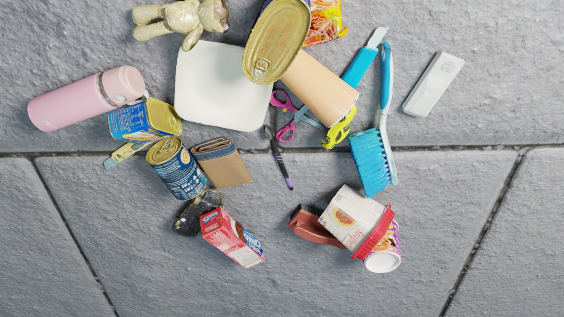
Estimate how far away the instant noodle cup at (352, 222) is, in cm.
85.5
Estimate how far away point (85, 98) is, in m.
0.671
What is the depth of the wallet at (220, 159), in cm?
82.0
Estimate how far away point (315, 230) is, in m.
0.892
